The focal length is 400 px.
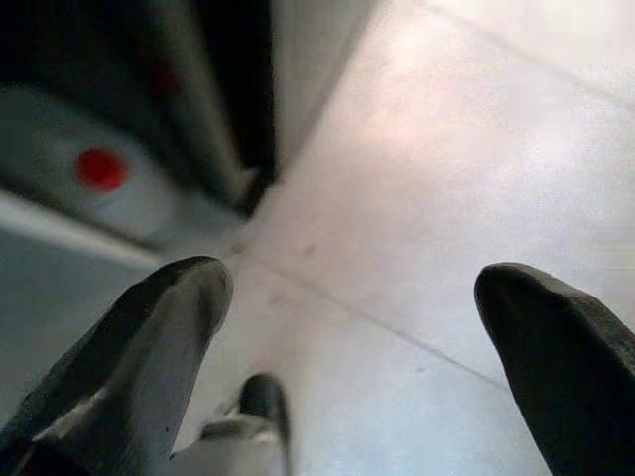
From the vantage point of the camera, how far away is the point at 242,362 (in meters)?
0.61

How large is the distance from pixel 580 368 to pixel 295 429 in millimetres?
608

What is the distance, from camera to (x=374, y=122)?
2.335ft

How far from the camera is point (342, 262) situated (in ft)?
2.15

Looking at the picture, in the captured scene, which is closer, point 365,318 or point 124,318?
point 124,318

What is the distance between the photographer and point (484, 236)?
0.69m

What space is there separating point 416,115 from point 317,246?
306 mm

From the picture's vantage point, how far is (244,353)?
615mm

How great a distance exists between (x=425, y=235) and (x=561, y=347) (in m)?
0.62

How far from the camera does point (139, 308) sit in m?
0.07

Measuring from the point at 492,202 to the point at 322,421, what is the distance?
46.5 centimetres

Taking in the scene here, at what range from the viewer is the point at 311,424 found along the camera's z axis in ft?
1.99

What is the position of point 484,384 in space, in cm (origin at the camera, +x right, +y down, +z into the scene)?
(26.7, 24.2, 64.3)

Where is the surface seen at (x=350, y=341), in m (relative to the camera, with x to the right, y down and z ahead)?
(0.051, 0.170, 0.635)

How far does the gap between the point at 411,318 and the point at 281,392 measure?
23.5 centimetres

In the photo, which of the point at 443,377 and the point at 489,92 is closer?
the point at 443,377

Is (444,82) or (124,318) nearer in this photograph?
(124,318)

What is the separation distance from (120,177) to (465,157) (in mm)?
564

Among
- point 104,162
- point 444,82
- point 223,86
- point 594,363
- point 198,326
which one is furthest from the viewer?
point 444,82

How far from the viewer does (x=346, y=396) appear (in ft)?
2.03

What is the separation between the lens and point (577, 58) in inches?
32.29

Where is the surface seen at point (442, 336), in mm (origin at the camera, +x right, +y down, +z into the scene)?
(200, 167, 649)

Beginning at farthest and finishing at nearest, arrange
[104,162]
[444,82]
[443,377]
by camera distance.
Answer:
[444,82]
[443,377]
[104,162]
